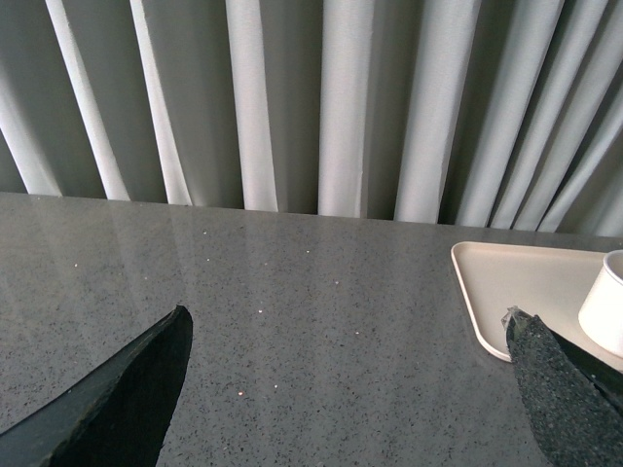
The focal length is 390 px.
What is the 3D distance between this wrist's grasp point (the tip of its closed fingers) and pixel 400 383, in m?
0.308

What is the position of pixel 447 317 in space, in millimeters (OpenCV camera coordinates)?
(161, 92, 456)

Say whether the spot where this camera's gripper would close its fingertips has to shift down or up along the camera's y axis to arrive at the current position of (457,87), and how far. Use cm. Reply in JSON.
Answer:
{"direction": "up", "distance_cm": 22.6}

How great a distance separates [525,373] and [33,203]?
0.813 metres

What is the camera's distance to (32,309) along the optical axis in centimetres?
45.5

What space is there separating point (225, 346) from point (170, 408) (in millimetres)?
335

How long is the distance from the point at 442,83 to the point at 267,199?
32.3 cm

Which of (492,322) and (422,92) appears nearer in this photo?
(492,322)

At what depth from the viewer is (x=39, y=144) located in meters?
0.651

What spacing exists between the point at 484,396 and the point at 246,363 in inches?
9.11

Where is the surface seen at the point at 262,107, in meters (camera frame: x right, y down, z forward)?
(-0.069, -0.190, 0.559)

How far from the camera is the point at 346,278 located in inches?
20.39

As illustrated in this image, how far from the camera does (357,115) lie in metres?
0.553

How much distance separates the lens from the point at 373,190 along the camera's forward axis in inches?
25.65

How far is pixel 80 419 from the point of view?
0.204 feet

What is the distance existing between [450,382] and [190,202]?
0.505 meters

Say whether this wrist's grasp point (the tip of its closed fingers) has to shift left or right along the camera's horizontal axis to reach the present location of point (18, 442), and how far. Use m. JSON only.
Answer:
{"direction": "left", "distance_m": 0.053}

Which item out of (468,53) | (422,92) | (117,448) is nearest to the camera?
(117,448)

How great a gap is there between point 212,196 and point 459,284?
43.8 centimetres

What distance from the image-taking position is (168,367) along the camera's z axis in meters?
0.086

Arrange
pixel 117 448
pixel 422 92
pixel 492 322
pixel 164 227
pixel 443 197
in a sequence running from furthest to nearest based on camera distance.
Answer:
1. pixel 443 197
2. pixel 164 227
3. pixel 422 92
4. pixel 492 322
5. pixel 117 448

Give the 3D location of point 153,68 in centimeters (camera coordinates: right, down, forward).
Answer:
(-21.7, -23.6, 53.3)

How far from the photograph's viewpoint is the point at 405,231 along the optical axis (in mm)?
632

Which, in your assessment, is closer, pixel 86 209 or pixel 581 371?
pixel 581 371

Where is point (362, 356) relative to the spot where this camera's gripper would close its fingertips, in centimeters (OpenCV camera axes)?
(4.5, 10.0, 30.1)

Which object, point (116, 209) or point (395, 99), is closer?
point (395, 99)

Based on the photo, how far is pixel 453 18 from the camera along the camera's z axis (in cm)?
47.1
